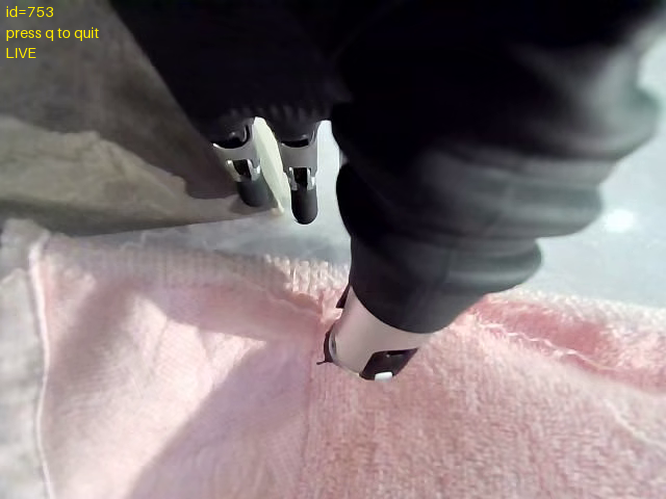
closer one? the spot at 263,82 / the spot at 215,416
the spot at 263,82
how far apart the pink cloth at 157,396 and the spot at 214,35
approx. 13.1 cm
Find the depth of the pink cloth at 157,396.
approx. 13.0 cm
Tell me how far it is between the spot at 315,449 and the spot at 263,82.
approx. 12.5 cm
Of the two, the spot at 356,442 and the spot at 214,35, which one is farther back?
the spot at 356,442
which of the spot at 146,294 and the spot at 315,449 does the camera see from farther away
the spot at 146,294
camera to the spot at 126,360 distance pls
approx. 13.3 cm
